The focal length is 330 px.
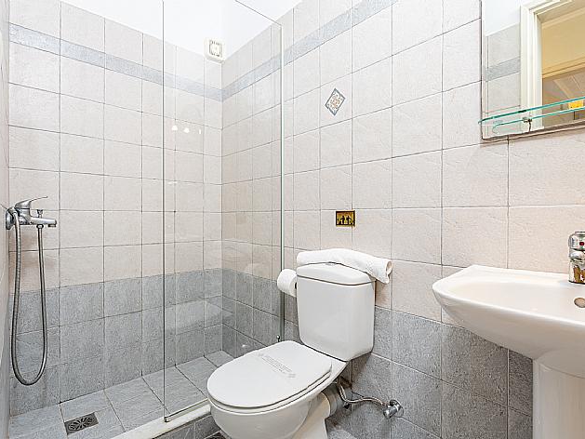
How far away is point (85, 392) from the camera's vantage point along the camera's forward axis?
186cm

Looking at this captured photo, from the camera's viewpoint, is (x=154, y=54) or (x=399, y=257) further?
(x=154, y=54)

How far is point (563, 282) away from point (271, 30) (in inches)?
72.9

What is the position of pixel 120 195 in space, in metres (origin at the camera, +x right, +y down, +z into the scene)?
(-1.01, -0.14, 2.00)

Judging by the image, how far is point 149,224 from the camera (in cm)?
208

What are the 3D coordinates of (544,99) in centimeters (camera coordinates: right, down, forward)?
(75, -36, 98)

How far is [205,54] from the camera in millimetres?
1771

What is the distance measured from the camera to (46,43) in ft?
5.81

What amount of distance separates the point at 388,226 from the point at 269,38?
1316 mm

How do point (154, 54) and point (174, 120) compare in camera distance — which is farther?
point (154, 54)

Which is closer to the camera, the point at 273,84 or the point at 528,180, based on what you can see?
the point at 528,180

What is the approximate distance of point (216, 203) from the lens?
1.75 meters

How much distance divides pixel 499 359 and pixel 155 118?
7.04 feet

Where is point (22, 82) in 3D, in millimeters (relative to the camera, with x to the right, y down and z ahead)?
(-1345, -685, 1705)

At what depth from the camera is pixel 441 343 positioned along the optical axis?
122 cm

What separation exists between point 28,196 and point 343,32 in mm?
1753

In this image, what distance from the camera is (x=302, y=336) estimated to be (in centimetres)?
156

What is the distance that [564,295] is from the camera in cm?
86

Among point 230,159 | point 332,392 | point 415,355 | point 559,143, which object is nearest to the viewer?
point 559,143

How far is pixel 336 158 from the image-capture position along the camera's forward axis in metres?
1.62

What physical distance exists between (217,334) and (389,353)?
34.0 inches

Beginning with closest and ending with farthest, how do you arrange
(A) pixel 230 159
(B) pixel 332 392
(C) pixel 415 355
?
1. (C) pixel 415 355
2. (B) pixel 332 392
3. (A) pixel 230 159

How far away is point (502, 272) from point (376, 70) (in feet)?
3.13
